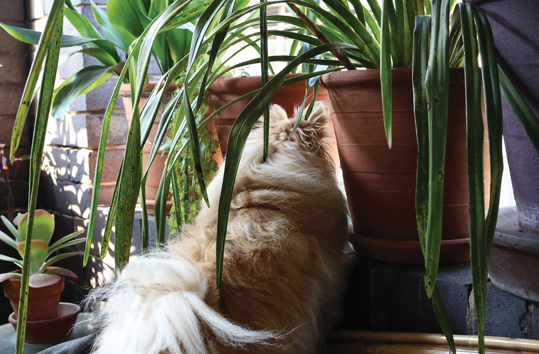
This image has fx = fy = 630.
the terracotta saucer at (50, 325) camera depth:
134.6 cm
